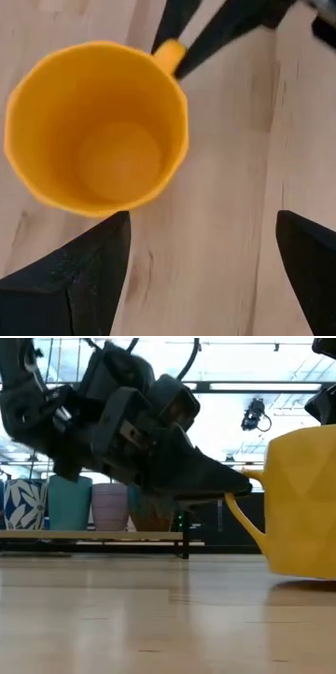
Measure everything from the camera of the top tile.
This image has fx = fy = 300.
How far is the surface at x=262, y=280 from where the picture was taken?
21.7 centimetres
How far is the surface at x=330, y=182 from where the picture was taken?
23.7 centimetres
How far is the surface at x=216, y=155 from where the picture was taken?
24.6 centimetres
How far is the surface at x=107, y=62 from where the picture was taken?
16.6 centimetres
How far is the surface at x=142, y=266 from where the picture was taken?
22.2 centimetres
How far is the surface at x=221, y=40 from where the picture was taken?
17.4 centimetres
